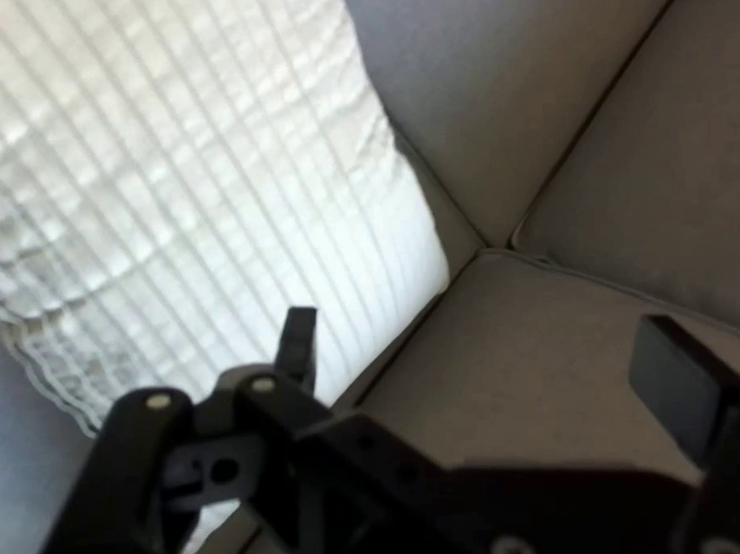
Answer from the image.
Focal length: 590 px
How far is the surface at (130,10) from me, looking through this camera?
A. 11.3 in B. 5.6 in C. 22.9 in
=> A.
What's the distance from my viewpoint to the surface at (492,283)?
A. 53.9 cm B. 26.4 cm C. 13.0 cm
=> A.
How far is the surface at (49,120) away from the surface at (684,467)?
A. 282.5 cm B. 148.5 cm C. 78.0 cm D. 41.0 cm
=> D.
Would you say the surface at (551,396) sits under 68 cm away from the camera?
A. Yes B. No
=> A.
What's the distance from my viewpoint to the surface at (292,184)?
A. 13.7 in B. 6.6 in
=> A.
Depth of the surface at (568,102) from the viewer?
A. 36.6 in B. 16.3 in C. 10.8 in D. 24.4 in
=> D.
